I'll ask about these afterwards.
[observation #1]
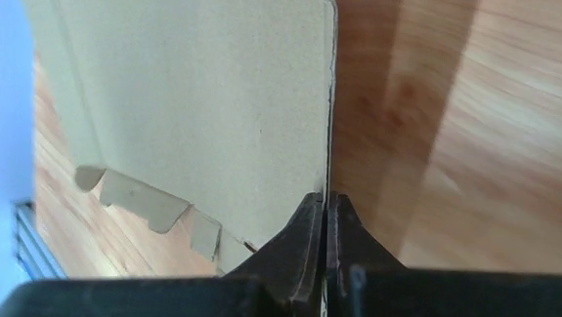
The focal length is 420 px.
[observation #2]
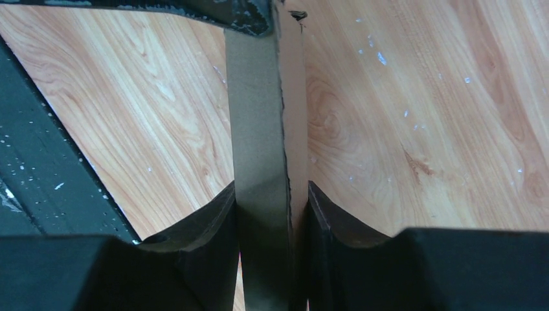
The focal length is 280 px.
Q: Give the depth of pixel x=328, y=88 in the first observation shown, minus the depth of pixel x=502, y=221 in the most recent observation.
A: -1.2 in
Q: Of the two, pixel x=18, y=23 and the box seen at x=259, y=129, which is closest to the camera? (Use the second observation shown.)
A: The box seen at x=259, y=129
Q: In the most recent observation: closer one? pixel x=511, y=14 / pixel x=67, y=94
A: Pixel x=511, y=14
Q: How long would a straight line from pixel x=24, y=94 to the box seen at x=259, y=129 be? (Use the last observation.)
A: 7.7 in
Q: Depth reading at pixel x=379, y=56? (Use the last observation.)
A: 6.7 in
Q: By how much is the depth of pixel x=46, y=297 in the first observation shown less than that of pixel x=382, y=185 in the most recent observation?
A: 6.0 in
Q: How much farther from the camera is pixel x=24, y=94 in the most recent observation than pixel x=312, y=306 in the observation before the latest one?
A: 4.7 in
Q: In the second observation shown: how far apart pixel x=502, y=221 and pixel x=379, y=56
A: 5.5 in
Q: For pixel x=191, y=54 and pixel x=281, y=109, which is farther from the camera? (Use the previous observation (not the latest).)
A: Pixel x=191, y=54
